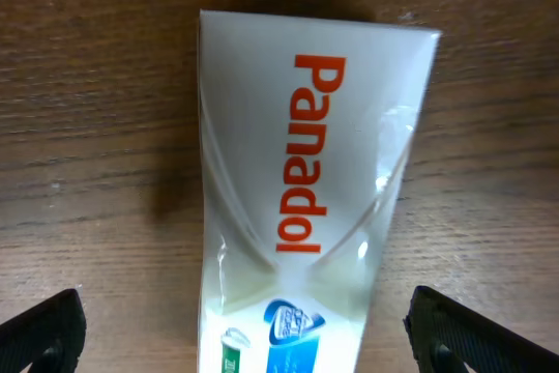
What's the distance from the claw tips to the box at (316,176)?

Approximately 4.3 cm.

